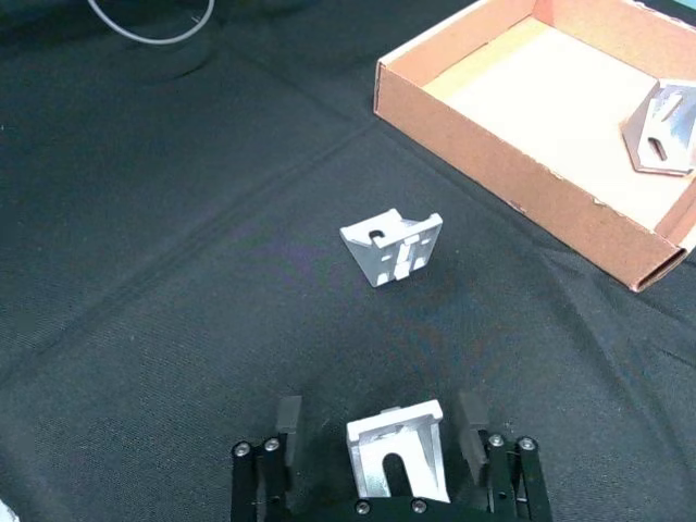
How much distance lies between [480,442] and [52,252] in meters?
0.234

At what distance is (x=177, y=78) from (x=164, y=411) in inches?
9.39

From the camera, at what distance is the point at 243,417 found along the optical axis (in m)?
0.192

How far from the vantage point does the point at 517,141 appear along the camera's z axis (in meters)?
0.290

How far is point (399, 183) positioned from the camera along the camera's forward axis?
0.268m

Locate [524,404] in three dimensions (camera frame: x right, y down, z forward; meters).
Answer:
(0.083, 0.067, 0.199)

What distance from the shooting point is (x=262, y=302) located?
22.1cm

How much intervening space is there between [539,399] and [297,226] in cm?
15.4

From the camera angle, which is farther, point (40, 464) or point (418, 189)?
point (418, 189)

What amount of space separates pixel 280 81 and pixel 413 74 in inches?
3.85

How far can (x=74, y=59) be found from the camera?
0.318 metres

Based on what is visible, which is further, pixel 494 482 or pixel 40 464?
pixel 40 464

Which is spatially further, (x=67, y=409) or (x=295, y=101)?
(x=295, y=101)

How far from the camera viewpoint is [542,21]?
1.213ft

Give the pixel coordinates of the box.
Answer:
(489, 163)

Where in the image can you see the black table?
(164, 273)

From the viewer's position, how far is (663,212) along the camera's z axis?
26.2 centimetres

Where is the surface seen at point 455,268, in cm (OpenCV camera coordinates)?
(6.0, 0.3, 23.7)

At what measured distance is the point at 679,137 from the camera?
0.281m
